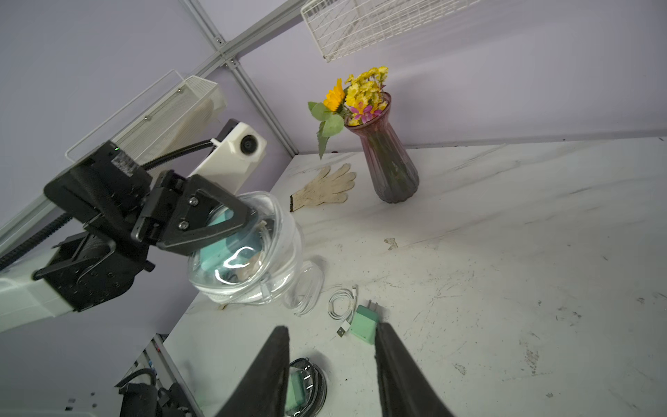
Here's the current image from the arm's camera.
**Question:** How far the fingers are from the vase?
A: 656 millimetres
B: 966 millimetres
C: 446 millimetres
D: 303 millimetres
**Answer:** C

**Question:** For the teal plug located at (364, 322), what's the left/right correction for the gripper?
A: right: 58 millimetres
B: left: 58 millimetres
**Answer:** A

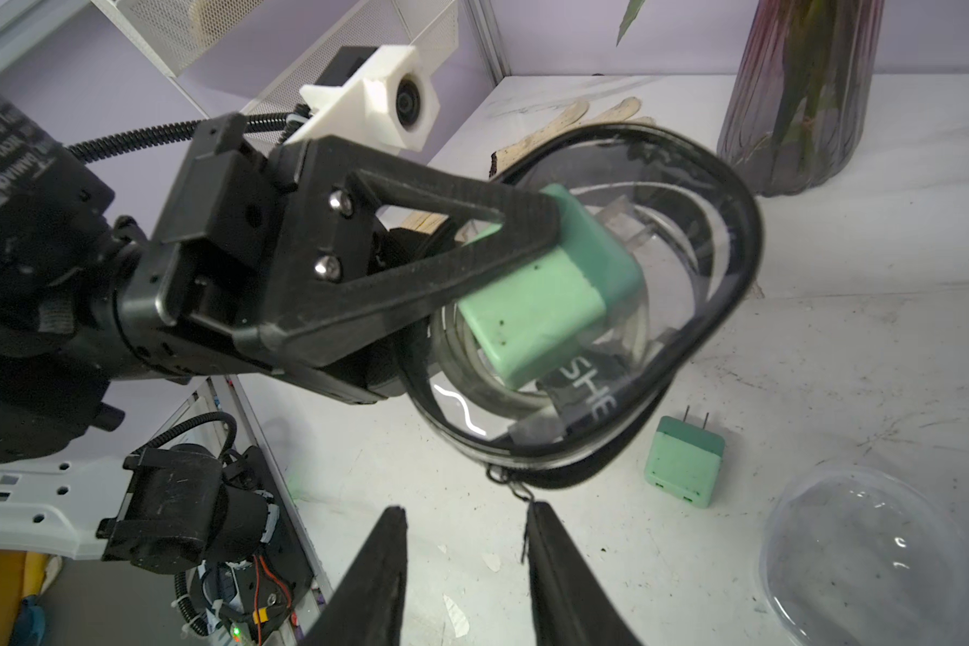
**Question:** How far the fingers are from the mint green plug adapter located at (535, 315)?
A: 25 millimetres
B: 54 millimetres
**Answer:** B

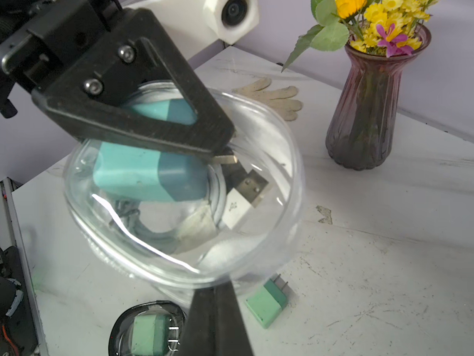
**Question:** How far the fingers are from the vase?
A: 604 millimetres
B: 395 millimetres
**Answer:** B

